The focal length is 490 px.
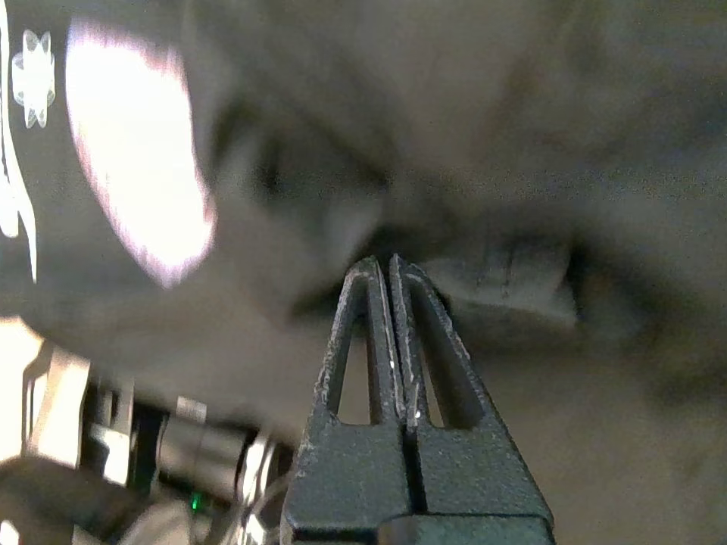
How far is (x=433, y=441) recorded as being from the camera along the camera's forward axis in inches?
3.00

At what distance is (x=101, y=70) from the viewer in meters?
0.14

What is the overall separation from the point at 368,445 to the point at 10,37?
0.557 ft

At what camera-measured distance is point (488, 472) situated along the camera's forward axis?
7.2cm

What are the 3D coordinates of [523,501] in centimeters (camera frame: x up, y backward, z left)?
(-3.1, -6.8, -2.2)

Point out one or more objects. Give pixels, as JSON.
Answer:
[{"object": "garment", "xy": [539, 152]}]

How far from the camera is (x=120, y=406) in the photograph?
602 mm

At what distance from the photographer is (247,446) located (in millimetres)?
574

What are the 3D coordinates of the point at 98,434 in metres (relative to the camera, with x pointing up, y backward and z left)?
(-0.211, -0.619, 0.347)

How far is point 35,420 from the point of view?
24.53 inches

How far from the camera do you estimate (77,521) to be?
1.133ft

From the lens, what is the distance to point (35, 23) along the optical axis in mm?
149
